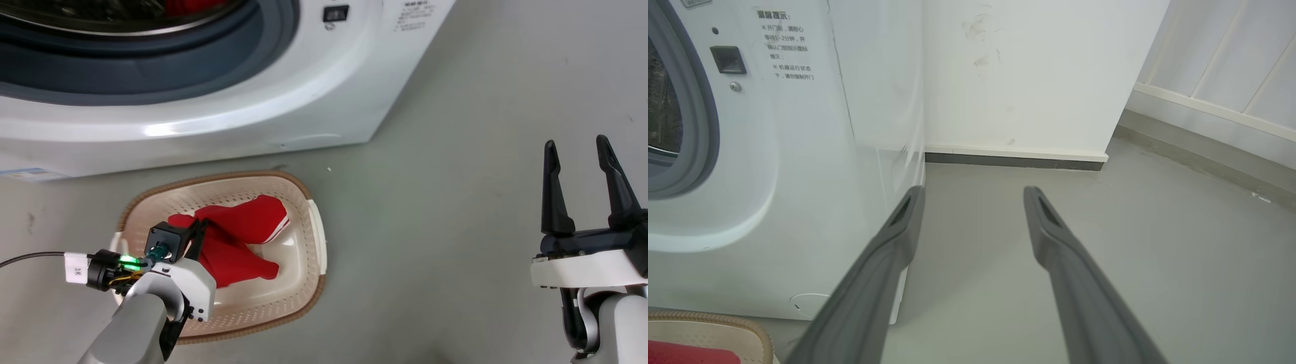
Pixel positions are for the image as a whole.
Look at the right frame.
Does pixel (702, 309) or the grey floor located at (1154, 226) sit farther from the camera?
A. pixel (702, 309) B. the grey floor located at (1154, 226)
B
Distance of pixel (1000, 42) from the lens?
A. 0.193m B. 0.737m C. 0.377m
B
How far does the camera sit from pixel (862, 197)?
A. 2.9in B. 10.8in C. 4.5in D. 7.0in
B
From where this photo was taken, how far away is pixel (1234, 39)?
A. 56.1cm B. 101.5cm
B
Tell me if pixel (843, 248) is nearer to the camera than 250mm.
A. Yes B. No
B
